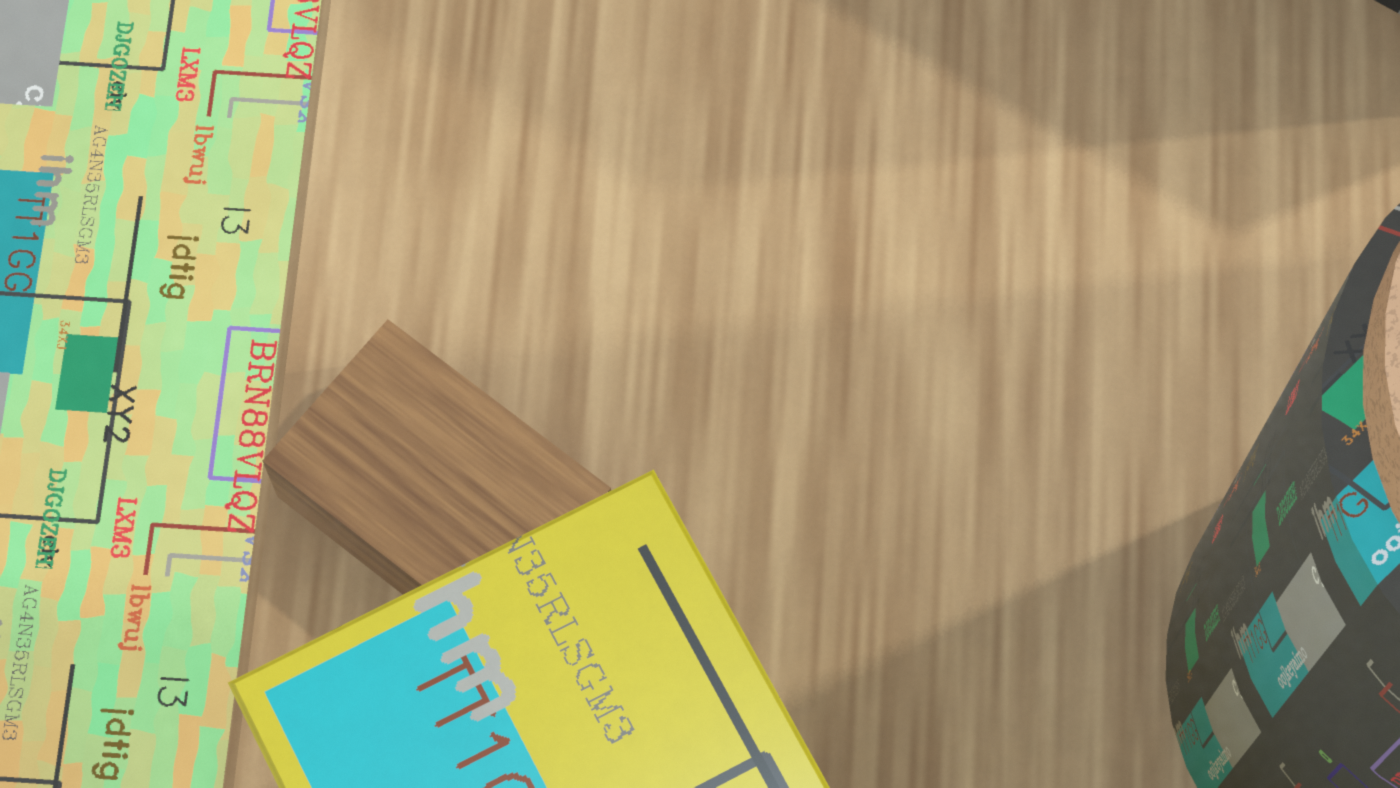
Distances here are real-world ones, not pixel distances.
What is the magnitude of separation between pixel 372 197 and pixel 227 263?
0.834 meters

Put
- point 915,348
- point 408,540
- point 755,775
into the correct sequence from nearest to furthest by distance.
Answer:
point 755,775 < point 408,540 < point 915,348

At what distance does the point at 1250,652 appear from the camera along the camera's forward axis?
384 millimetres

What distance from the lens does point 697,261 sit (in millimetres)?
471

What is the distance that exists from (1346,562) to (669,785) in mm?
90

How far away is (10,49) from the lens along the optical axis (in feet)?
4.360

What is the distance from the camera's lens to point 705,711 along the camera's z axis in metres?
0.372

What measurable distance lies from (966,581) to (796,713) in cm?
3.4

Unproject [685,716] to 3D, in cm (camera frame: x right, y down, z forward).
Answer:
(-0.2, 4.1, 37.2)

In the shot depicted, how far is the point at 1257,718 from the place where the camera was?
392 millimetres

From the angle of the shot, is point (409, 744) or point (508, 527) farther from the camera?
point (508, 527)

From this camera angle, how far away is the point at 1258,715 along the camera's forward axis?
39.1cm

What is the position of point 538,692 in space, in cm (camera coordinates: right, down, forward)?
(-2.1, 3.8, 37.2)

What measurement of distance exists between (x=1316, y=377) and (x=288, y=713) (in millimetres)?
135

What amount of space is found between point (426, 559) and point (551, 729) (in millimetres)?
70

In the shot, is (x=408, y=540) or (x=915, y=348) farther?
(x=915, y=348)

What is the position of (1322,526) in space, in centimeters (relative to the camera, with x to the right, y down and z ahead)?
(7.2, 1.5, 33.8)

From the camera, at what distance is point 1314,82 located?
0.482 metres

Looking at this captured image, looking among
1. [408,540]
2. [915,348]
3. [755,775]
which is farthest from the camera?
[915,348]

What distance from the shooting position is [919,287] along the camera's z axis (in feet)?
1.540

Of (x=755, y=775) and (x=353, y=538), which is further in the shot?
(x=353, y=538)

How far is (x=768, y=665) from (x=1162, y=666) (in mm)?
60

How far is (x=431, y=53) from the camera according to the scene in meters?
0.483
